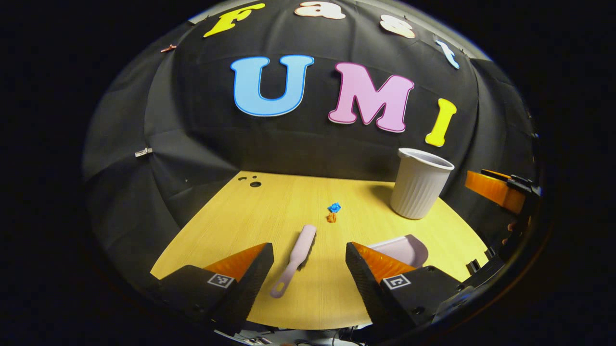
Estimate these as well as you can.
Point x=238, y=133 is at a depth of 61.1 centimetres.
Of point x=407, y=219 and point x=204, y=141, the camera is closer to point x=407, y=219.
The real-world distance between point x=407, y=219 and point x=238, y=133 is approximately 82.5 centimetres.
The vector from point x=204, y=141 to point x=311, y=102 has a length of 54.3 centimetres.
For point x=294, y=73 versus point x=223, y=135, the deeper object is point x=223, y=135.
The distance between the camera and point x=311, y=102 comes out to 53.5 centimetres.
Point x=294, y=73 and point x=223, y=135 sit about 43.5 centimetres from each other.
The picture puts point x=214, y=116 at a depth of 54.9 centimetres.
